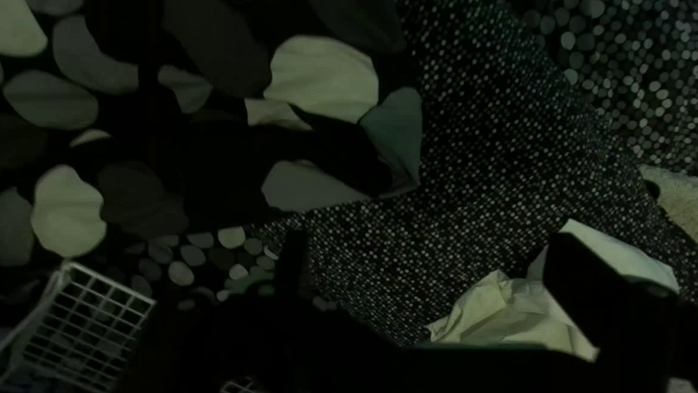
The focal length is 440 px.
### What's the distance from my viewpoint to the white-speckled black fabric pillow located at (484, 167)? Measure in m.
0.47

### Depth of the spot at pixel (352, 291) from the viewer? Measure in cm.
57

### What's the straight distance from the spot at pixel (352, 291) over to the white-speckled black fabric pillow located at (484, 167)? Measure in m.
0.23

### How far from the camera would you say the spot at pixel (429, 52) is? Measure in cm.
43

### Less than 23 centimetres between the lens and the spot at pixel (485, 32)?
no

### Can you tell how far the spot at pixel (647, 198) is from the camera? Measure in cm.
52

